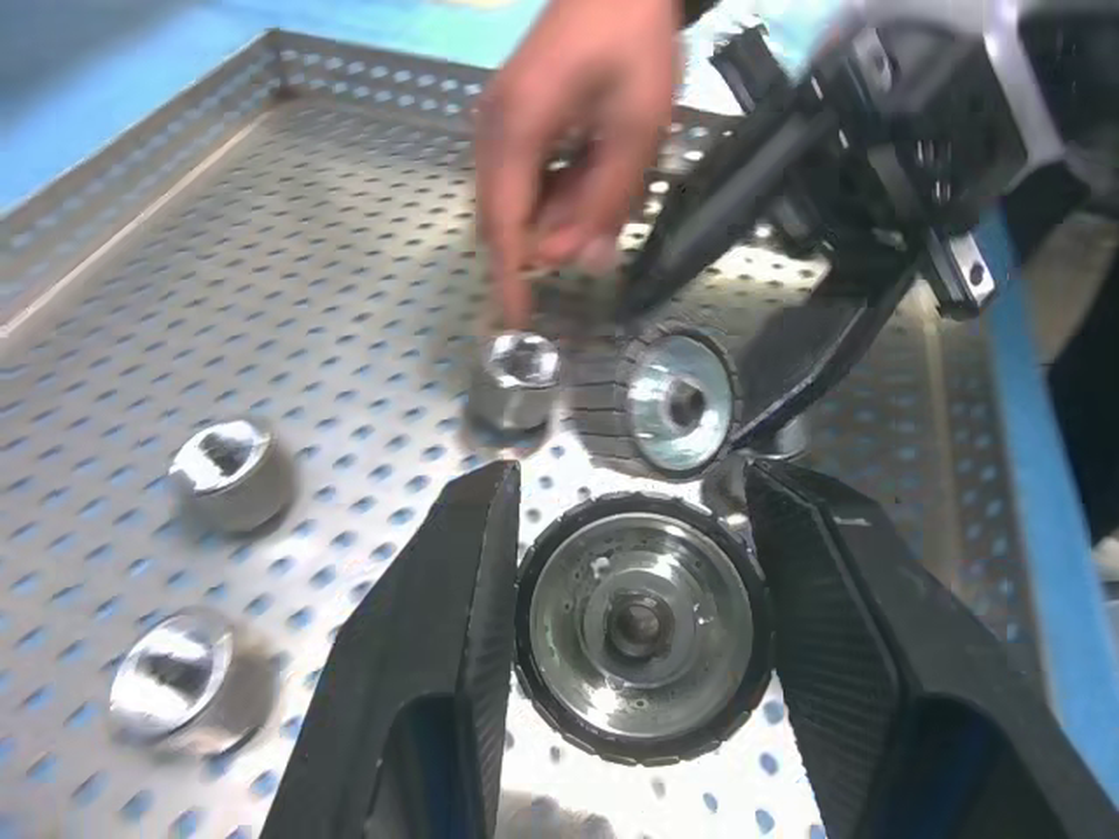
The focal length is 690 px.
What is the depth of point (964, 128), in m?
0.154
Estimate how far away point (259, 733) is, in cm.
19.5
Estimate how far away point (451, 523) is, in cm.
8.2
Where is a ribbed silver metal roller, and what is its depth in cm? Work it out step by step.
Position in the image: (654, 394)
Edges: (576, 427), (739, 385)
Apparent size = sqrt((739 - 576)**2 + (427 - 385)**2) = 168 px
Physical size ~ 3.6 cm
Distance from the camera = focal length * physical size / apparent size = 690 * 3.6 / 168 = 14.8 cm
